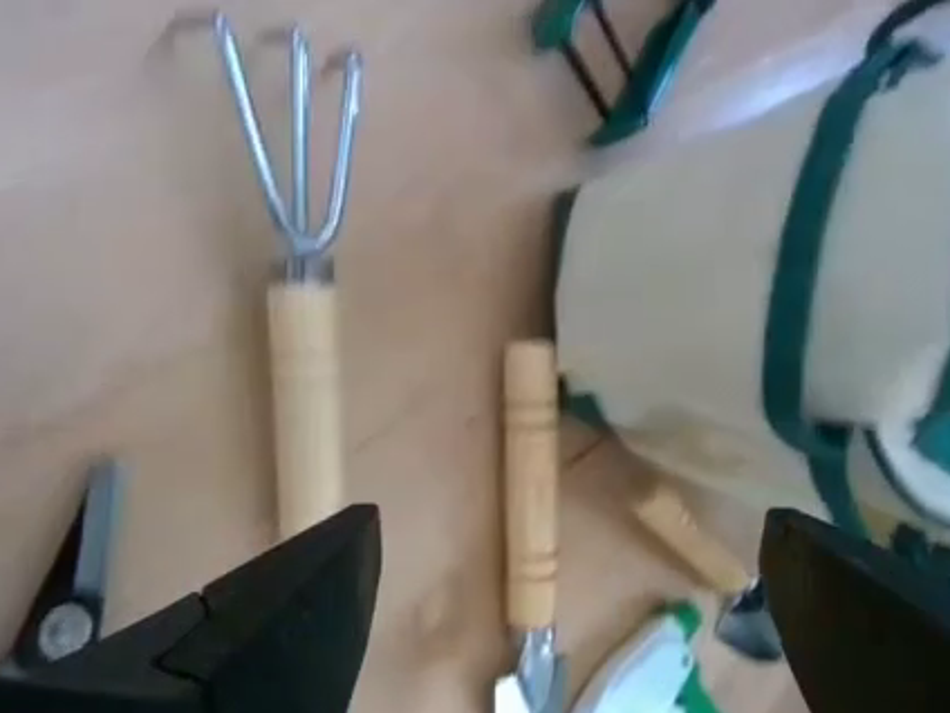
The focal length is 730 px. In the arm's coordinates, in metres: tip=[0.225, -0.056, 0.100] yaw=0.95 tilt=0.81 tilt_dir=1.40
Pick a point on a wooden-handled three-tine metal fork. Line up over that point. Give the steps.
Wooden-handled three-tine metal fork: at (299, 292)
Where the gripper would land: (249, 476)
Offset right in the picture ≈ 0.006 m
Offset up in the picture ≈ 0.046 m
Picture right, in the arm's axes = (cos(yaw), sin(yaw)) = (cos(0.95), sin(0.95)) = (0.582, 0.813)
Picture up, in the arm's axes = (-sin(yaw), cos(yaw)) = (-0.813, 0.582)
Move = offset right × picture right + offset up × picture up = 0.006 × (0.582, 0.813) + 0.046 × (-0.813, 0.582) = (-0.034, 0.032) m
Goal = tip + move = (0.225, -0.056) + (-0.034, 0.032) = (0.191, -0.024) m
Length of the move = √((-0.034)² + 0.032²) = 0.047 m
Lined up before the move (within 0.02 m)? 0.047 ≥ 0.02, so no
